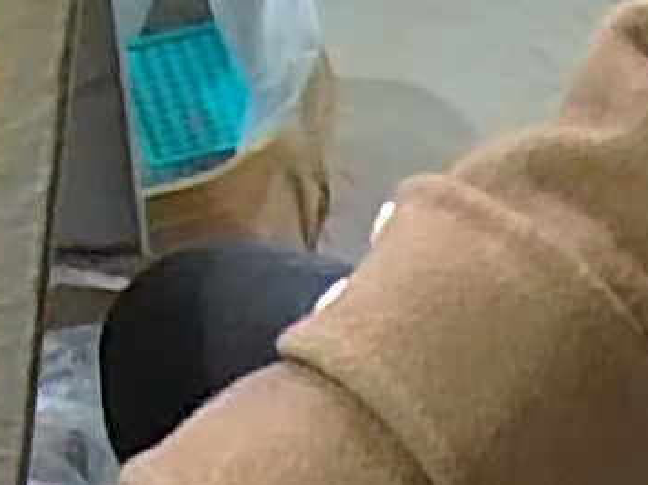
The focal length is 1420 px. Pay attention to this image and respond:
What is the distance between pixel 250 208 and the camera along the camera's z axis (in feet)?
3.314

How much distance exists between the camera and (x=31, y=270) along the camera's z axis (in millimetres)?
423

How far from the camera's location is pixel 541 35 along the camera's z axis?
147.7 cm

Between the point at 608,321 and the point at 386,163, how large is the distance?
3.490ft

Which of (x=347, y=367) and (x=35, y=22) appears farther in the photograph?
(x=35, y=22)

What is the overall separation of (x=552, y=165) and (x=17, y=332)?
17.2 centimetres

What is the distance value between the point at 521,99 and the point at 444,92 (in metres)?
0.081

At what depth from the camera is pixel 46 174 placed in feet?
1.450

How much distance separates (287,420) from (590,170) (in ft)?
0.281

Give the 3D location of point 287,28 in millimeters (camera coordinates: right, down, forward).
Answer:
(-27, -162, 1068)

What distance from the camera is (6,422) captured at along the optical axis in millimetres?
390

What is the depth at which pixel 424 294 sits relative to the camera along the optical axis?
29.0 cm

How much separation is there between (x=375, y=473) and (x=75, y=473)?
0.621m

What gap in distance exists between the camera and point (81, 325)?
34.92 inches

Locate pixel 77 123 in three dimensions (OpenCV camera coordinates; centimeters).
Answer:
(-14.0, -6.8, 79.9)

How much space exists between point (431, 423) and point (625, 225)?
2.53 inches

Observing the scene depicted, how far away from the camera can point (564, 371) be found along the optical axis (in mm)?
284

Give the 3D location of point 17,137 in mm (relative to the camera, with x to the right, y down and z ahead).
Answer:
(-98, -33, 449)

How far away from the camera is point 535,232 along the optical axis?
0.976 feet
